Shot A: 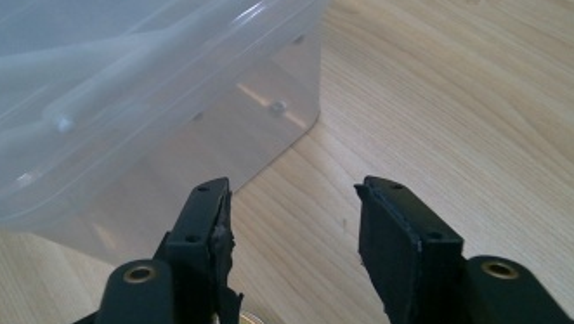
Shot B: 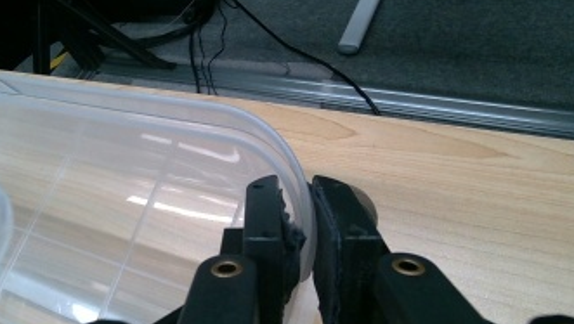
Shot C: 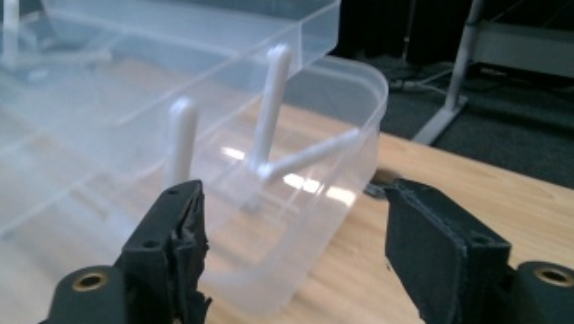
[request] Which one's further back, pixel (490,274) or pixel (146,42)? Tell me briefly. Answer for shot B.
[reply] Pixel (146,42).
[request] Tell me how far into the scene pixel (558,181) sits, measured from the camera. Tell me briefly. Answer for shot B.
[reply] 22.5 cm or so.
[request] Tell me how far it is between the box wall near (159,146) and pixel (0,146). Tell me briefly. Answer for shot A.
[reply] Around 5.4 cm.
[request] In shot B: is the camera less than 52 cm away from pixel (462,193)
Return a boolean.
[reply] True
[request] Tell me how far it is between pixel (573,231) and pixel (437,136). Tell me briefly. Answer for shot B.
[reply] 9.0 cm or so.
